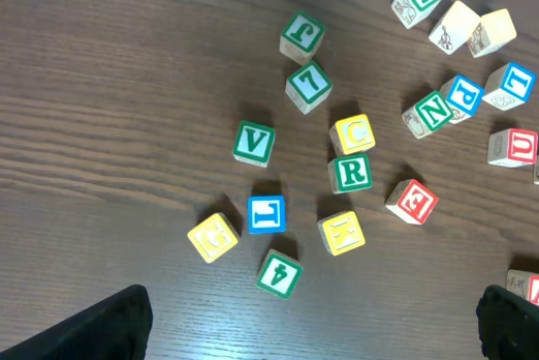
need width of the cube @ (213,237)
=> I'd put it at 33 millimeters.
